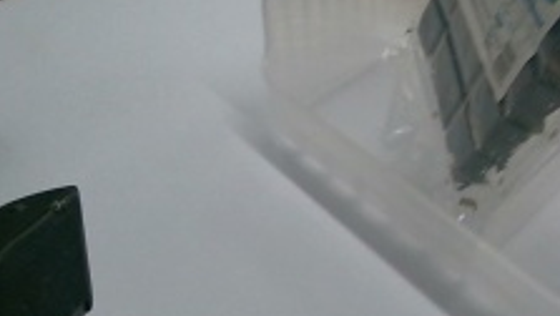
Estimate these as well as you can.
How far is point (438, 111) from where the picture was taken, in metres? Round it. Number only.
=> 0.31
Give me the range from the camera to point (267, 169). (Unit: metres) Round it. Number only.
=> 0.34
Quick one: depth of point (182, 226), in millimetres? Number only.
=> 313
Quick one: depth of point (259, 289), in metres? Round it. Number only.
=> 0.28
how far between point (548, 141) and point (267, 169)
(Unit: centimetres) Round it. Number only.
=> 16
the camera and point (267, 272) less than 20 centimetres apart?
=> No
